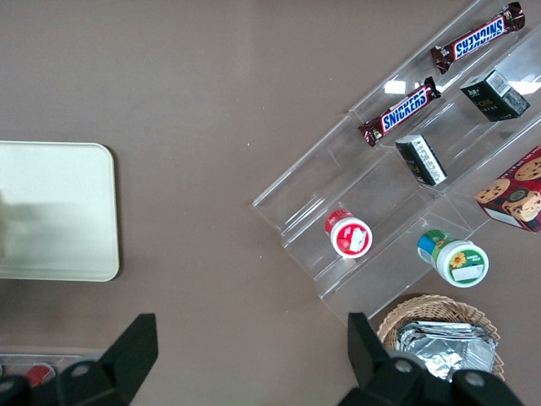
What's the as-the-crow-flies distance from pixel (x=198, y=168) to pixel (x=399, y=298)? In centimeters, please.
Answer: about 44.6cm
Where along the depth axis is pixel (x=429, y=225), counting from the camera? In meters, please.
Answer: about 0.522m
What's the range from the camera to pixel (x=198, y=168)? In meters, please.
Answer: about 0.603m
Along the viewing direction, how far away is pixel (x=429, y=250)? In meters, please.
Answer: about 0.412m
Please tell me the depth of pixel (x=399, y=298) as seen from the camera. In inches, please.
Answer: about 25.1in
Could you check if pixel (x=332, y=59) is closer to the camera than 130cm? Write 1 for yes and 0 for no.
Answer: 1
